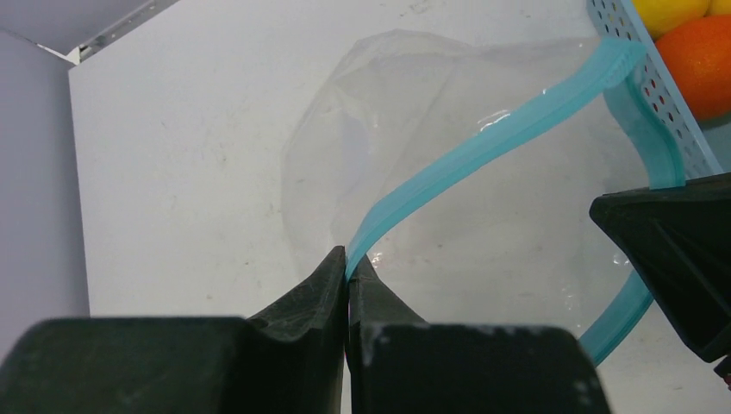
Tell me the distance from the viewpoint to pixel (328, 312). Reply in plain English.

From where the picture was taken, pixel (328, 312) is about 8.4 centimeters away.

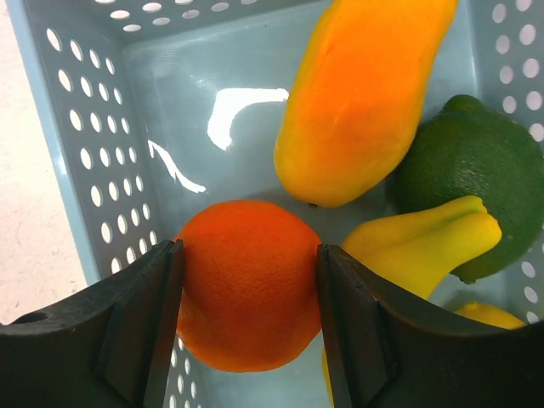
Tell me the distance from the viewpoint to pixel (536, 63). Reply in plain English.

From where the picture was taken, pixel (536, 63) is about 17.0 centimeters away.

